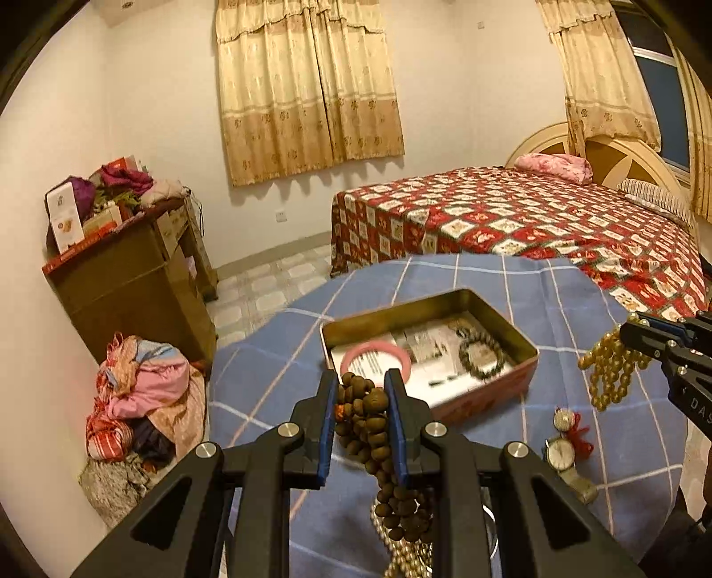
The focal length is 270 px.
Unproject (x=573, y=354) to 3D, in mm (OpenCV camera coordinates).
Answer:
(276, 62, 270)

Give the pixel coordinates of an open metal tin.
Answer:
[525,356]

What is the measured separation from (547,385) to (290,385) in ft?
0.967

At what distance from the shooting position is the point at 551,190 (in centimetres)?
111.0

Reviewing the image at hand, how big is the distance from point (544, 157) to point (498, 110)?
96.4 centimetres

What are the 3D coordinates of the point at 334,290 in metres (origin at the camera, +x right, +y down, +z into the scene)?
(-0.041, -0.027, 0.456)

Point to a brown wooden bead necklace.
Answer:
(378, 440)

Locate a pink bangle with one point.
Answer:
[376, 358]

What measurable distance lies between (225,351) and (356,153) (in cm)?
215.8

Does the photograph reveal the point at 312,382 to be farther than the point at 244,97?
No

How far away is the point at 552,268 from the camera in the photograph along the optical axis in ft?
1.302

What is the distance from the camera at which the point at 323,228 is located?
2.390 meters

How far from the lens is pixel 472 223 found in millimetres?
698

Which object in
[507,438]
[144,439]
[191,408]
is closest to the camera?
[507,438]

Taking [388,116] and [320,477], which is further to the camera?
[388,116]

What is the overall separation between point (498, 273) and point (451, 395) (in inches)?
11.10

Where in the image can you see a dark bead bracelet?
(483,356)

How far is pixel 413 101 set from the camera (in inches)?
81.24

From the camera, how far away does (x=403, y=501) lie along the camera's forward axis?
9.3 centimetres

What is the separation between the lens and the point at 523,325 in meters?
0.335

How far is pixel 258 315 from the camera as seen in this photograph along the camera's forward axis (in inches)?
63.18
